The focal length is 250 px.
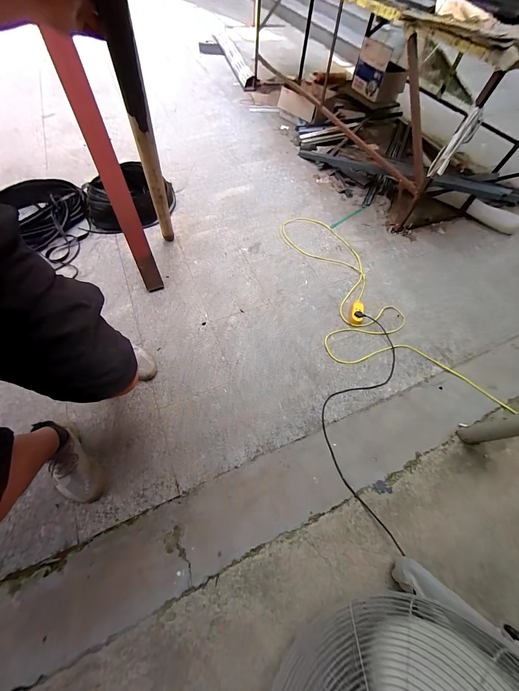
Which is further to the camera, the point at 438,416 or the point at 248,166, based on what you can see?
the point at 248,166

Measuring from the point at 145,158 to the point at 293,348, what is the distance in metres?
0.82

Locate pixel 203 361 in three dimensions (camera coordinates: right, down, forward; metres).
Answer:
(-0.225, 0.065, 1.000)

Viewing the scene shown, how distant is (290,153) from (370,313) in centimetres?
134.8

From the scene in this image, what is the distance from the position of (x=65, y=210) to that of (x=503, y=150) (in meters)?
2.80

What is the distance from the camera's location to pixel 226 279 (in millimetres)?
1199

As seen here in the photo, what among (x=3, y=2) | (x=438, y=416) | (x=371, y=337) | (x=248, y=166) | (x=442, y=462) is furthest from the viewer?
(x=248, y=166)

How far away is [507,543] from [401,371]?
58.7cm

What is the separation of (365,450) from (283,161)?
6.024 feet

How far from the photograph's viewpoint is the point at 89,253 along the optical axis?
47.80 inches

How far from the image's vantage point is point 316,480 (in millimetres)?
795

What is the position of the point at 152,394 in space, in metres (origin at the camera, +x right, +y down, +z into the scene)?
(-0.400, 0.184, 0.921)

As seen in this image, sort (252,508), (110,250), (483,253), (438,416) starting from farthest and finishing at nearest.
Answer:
1. (483,253)
2. (110,250)
3. (438,416)
4. (252,508)

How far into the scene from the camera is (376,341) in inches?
42.95

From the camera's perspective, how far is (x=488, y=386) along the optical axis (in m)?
1.01

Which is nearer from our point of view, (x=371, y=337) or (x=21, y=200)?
(x=371, y=337)

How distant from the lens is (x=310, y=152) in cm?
170.6

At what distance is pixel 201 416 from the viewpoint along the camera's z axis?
900 millimetres

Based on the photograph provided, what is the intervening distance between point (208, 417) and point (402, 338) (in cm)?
90.3

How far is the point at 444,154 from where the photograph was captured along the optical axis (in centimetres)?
107.6

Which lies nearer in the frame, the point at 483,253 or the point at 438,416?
the point at 438,416

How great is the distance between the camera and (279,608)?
62.0cm

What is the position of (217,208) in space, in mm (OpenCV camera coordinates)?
(-244, -800, 1439)
